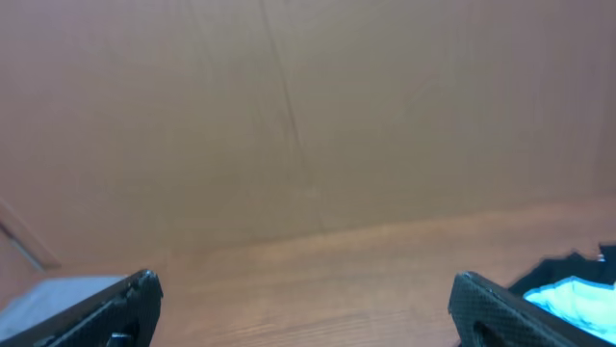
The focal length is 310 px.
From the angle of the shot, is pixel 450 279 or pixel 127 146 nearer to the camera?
pixel 450 279

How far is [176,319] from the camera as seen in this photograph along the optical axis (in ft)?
2.12

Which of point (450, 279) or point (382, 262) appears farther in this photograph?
point (382, 262)

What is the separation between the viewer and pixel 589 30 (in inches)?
20.98

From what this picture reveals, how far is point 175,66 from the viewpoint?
0.62 metres

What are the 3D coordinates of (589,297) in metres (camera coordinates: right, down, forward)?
(0.399, 0.176, 0.435)

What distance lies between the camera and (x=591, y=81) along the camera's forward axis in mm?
571

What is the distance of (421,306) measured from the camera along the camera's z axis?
53.2cm

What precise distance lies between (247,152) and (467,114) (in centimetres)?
46.4

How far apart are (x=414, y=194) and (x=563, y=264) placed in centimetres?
28.8

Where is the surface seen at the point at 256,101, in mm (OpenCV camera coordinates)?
(-100, -145, 643)

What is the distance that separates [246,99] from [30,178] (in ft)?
2.03

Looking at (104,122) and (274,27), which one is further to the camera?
(104,122)

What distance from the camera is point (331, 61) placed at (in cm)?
59.3

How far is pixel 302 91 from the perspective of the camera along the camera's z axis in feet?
2.05

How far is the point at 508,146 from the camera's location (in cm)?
64.2

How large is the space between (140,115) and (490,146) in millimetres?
749
